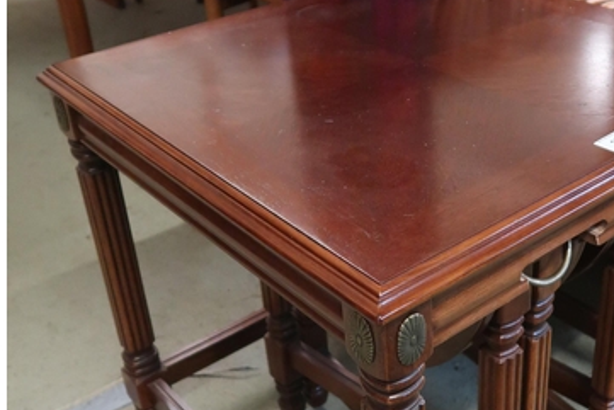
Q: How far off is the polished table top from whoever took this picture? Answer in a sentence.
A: Along the camera's viewing axis, the polished table top is 1.30 metres out.
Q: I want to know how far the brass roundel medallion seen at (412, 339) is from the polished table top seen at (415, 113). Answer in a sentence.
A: A straight line from the brass roundel medallion seen at (412, 339) to the polished table top seen at (415, 113) would be 0.29 metres long.
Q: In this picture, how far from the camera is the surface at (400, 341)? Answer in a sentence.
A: The depth of the surface at (400, 341) is 1.10 metres.
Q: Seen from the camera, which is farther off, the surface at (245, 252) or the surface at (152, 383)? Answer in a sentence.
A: Of the surface at (245, 252) and the surface at (152, 383), the one with the larger depth is the surface at (152, 383).
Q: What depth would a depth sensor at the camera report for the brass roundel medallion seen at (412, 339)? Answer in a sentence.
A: The distance between the lens and the brass roundel medallion seen at (412, 339) is 1.11 metres.
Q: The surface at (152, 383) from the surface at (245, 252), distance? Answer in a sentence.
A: The surface at (152, 383) and the surface at (245, 252) are 0.51 metres apart.
